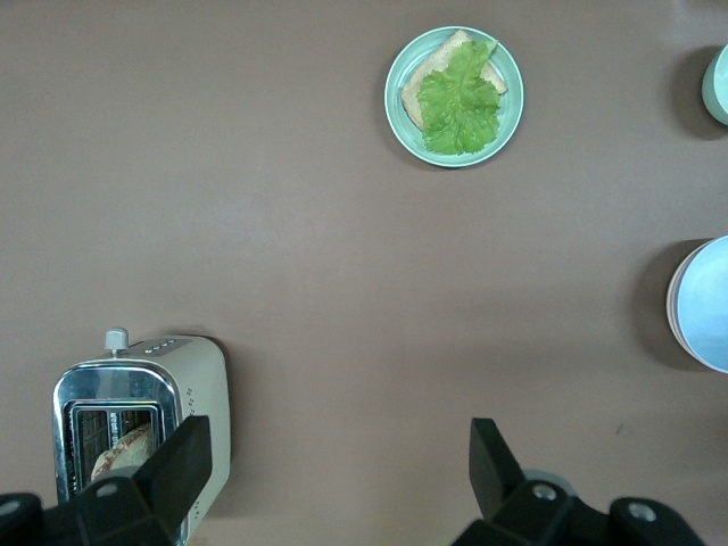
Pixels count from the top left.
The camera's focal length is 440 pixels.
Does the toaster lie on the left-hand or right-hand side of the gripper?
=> Left
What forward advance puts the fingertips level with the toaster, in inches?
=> About 12.8 inches
